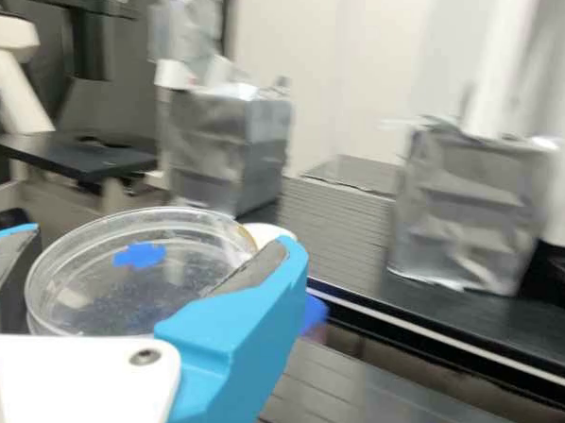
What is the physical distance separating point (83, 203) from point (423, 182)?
0.396 m

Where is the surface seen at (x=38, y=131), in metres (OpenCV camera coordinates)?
(-0.330, -0.108, 0.558)

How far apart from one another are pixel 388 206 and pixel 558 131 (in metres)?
0.210

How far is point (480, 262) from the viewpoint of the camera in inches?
12.46

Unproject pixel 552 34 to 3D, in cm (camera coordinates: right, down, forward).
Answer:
(21.1, -13.9, 32.5)

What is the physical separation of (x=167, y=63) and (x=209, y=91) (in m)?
0.043

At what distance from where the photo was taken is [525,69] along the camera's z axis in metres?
0.345

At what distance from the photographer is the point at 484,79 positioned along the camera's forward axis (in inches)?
11.19

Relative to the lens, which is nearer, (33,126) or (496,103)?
(496,103)

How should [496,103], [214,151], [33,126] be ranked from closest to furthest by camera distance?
[496,103]
[214,151]
[33,126]

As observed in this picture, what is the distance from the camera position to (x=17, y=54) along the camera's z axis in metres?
0.633

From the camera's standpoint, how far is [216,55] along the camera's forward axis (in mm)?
414

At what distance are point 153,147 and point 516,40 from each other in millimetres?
415

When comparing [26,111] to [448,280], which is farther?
[26,111]

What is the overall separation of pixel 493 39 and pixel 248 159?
0.717 feet

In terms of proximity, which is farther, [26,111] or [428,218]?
[26,111]

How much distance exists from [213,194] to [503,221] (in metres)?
0.255

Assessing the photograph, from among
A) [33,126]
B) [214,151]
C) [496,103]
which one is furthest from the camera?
[33,126]

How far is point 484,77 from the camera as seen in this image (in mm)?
284

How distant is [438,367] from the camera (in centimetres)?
28.3

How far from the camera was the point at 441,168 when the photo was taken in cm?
30.1

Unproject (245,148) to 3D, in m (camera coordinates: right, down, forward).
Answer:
(-0.035, -0.059, 0.385)

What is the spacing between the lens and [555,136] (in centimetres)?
31.6
